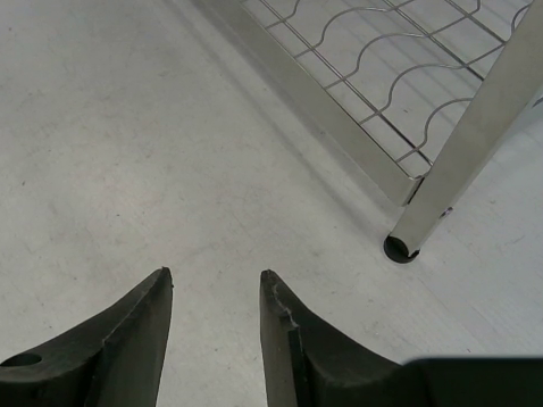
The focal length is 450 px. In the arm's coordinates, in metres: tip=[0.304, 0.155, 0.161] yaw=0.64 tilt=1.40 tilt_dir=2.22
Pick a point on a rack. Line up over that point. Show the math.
Rack: pixel (387, 43)
Going straight down, the gripper lands at: (229, 374)
Error right in the image ≈ 0.139 m
Error up in the image ≈ 0.285 m
Image right, in the arm's axes = (cos(yaw), sin(yaw)) = (cos(0.64), sin(0.64)) = (0.802, 0.597)
Image up, in the arm's axes = (-sin(yaw), cos(yaw)) = (-0.597, 0.802)
Move = error right · image right + error up · image up = 0.139 · (0.802, 0.597) + 0.285 · (-0.597, 0.802) = (-0.059, 0.312) m
Goal = tip + move = (0.304, 0.155) + (-0.059, 0.312) = (0.245, 0.467) m
Distance to move = √((-0.059)² + 0.312²) = 0.318 m
Lined up to begin with (within 0.02 m)? 0.318 ≥ 0.02, so no
